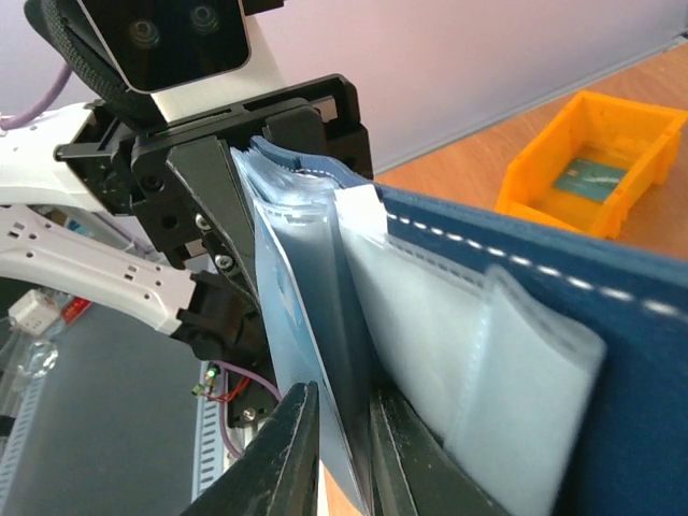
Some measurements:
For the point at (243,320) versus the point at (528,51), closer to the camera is the point at (243,320).
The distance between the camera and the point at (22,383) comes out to 74.3cm.
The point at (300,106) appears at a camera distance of 15.2cm.
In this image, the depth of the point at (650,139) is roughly 47.2cm.
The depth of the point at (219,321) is 46.6cm.
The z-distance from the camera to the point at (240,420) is 51.7cm.
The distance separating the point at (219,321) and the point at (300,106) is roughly 35.8cm.
